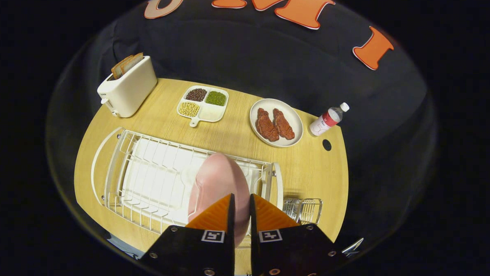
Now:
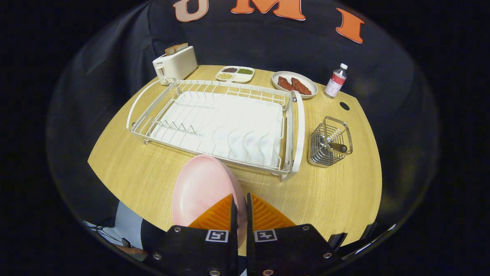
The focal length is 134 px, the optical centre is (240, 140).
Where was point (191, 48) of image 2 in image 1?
[147, 60]
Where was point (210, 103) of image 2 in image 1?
[172, 163]
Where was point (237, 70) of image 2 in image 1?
[205, 95]
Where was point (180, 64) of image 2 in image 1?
[130, 90]
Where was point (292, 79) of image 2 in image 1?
[275, 113]
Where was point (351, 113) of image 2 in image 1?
[332, 153]
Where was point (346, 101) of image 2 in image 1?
[331, 138]
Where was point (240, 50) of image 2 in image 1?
[212, 61]
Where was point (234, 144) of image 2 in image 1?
hidden
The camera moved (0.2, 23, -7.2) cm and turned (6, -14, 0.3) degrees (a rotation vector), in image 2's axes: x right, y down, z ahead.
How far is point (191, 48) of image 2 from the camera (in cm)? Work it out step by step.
Same point in image 1: (147, 60)
Lens distortion: too large to triangulate
Estimated depth ≈ 44.2 cm
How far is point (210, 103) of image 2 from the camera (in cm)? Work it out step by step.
Same point in image 1: (172, 163)
Lens distortion: too large to triangulate
Estimated depth ≈ 39.3 cm
